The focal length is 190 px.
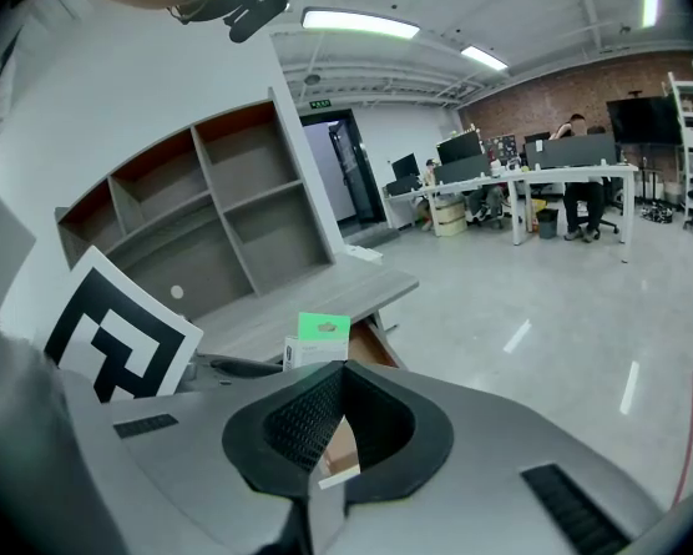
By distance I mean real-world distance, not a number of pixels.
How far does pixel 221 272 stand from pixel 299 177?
412 millimetres

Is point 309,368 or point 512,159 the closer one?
point 309,368

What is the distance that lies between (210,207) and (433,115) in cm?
477.8

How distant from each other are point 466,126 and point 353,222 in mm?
3626

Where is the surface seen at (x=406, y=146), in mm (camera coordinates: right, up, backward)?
(1184, 2564, -3126)

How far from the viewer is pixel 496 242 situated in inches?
70.90

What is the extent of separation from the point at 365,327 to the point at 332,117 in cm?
366.3

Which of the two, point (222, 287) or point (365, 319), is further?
point (222, 287)

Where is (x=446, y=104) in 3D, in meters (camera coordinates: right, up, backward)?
(2.273, 3.912, -2.989)

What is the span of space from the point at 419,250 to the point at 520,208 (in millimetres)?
2141

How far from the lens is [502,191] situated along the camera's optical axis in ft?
6.255

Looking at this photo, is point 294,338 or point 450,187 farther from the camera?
point 450,187

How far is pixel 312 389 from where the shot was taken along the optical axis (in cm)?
7.8

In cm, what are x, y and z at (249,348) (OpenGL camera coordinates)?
(-17.0, -12.7, -30.6)

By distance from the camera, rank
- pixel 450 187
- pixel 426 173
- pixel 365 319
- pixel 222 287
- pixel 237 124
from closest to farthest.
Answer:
pixel 365 319
pixel 237 124
pixel 222 287
pixel 450 187
pixel 426 173

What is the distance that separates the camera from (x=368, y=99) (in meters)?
2.449

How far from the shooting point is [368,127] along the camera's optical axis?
2.835m

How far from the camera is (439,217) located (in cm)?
247.6

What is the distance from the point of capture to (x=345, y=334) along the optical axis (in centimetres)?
20.3

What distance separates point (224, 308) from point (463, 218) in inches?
118.40

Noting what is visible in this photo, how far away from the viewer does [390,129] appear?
294.7cm

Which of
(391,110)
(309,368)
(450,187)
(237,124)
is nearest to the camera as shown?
(309,368)

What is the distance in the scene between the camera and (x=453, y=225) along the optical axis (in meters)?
2.426
